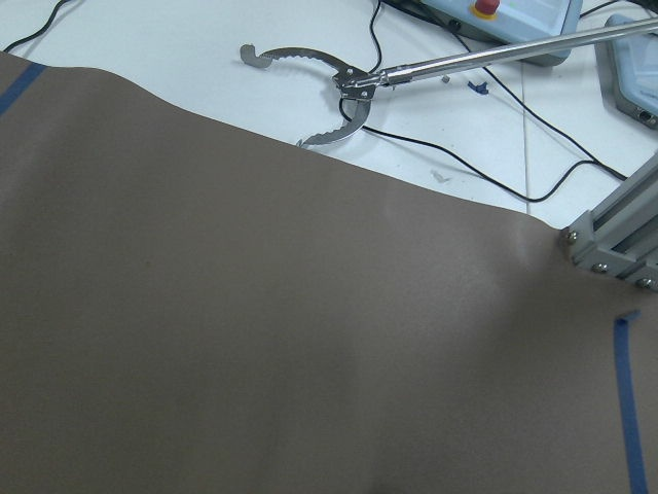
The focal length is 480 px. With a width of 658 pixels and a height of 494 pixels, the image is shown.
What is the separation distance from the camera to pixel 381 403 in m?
0.241

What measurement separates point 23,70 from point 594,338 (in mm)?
395

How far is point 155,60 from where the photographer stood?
0.484 m

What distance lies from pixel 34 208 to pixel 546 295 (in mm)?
302

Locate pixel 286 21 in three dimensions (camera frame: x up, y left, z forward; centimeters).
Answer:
(27.2, 5.1, 56.9)

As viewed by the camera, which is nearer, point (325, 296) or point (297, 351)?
point (297, 351)

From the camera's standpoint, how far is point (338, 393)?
239 mm

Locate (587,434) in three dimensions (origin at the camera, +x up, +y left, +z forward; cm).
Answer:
(-10.0, -13.9, 25.7)

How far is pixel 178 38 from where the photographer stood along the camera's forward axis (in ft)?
1.671

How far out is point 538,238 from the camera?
1.059 ft

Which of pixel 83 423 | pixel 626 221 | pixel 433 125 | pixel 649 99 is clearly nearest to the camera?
pixel 83 423

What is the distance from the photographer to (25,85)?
29.7 cm

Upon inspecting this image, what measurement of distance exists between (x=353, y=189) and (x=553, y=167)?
328 millimetres

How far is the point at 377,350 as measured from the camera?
0.840 feet

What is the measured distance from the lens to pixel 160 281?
250 millimetres

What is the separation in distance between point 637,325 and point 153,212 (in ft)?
1.004

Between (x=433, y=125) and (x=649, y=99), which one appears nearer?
(x=433, y=125)

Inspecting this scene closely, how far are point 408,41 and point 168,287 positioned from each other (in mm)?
493

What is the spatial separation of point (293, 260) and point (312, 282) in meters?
0.017

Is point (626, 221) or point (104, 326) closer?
point (104, 326)

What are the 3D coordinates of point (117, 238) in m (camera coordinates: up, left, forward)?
(0.006, 0.114, 0.257)

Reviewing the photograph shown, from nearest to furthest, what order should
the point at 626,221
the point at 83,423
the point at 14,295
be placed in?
1. the point at 83,423
2. the point at 14,295
3. the point at 626,221

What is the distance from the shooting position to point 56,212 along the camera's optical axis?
10.12 inches
